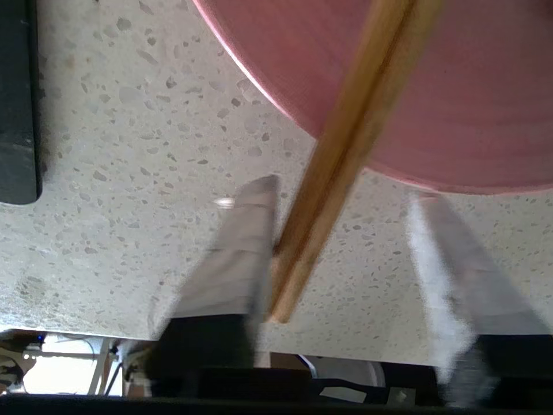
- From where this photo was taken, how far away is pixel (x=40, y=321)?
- 20.3 centimeters
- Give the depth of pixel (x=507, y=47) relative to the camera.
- 11.0 centimeters
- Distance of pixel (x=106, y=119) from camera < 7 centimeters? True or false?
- False
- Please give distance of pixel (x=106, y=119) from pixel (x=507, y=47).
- 12.9 centimeters
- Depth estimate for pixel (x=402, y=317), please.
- 23.1 centimeters
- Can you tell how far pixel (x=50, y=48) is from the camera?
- 11.2 centimeters
